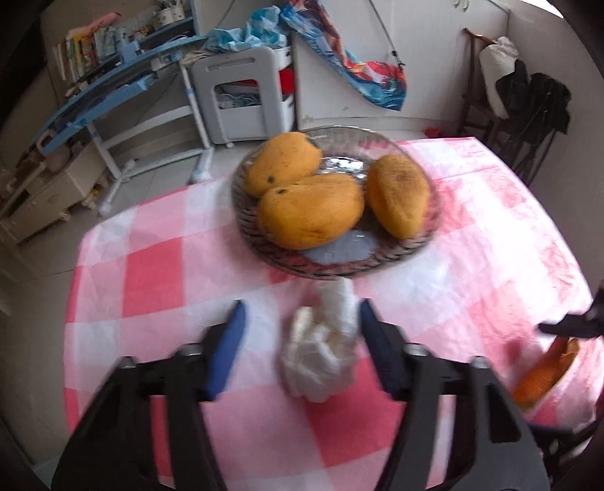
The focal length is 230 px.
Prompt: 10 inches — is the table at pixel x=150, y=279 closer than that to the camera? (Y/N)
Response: Y

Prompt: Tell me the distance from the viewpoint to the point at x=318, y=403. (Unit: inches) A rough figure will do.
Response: The depth is 4 inches.

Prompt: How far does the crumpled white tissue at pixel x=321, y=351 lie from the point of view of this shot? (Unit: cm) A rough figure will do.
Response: 9 centimeters or so.

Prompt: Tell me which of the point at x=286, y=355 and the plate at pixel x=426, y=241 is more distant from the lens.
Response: It's the plate at pixel x=426, y=241.

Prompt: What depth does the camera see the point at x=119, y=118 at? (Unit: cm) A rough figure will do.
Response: Maybe 82 centimeters.

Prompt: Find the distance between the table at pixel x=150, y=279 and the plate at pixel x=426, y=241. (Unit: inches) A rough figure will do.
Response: Roughly 7 inches.

